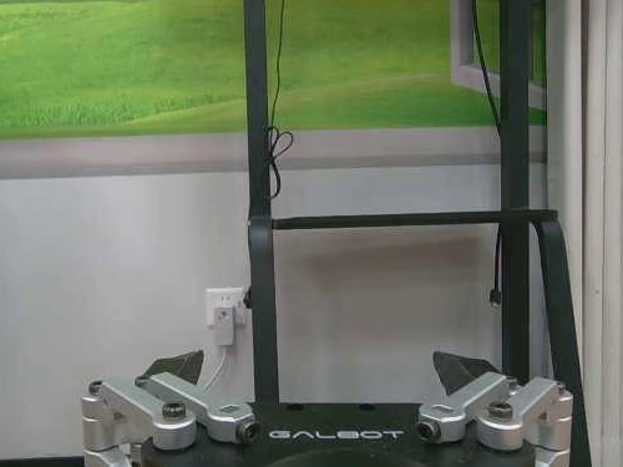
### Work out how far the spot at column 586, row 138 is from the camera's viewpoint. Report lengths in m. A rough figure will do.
Somewhere near 0.98 m.

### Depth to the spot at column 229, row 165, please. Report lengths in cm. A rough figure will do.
106 cm from the camera.

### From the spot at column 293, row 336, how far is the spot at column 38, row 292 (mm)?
Just about 568 mm.

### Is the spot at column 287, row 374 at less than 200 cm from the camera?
Yes

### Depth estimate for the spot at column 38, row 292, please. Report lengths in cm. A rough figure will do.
Approximately 104 cm.

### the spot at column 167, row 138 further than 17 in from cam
Yes

